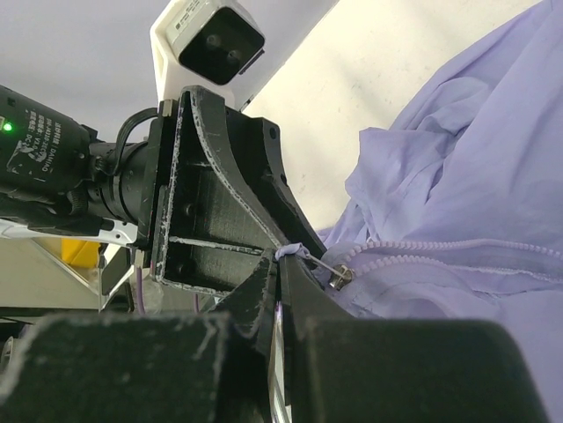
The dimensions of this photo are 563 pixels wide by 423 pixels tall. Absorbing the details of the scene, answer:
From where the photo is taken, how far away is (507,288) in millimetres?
233

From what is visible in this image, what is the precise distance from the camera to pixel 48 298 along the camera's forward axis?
2422 millimetres

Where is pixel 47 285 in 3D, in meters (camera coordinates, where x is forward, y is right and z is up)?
(2.464, -1.716, -0.516)

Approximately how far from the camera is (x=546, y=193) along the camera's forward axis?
0.242 metres

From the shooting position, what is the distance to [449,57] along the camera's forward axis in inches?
15.22

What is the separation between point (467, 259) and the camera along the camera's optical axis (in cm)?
22.7

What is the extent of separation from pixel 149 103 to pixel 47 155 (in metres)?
0.520

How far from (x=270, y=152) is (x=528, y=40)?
0.284 metres

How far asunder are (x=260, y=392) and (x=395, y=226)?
0.912ft

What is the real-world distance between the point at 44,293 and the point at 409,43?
2.838 m

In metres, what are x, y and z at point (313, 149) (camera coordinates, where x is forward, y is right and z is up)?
(0.498, 0.045, 0.094)

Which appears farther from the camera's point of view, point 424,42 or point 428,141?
point 424,42

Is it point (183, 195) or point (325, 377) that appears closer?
point (325, 377)

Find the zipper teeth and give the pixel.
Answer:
(439,246)

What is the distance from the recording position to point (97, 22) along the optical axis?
0.523 m

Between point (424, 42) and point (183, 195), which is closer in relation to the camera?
point (183, 195)

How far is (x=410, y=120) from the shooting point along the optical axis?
0.371 metres

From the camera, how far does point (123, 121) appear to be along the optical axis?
67.0 centimetres
